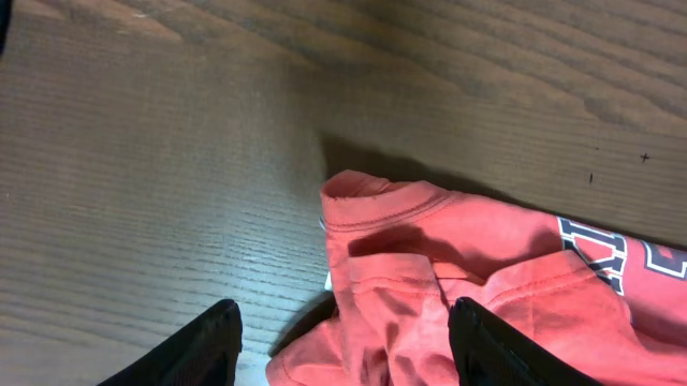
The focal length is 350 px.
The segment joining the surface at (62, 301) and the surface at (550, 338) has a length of 11.1 inches.
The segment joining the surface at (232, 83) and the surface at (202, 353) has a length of 6.3 inches.
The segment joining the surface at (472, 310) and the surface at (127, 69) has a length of 8.2 inches.
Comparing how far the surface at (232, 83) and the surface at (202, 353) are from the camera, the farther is the surface at (232, 83).
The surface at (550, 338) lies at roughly 8.0 inches from the camera.
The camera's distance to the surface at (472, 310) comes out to 3.2 inches.
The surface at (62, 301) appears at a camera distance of 7.8 inches.
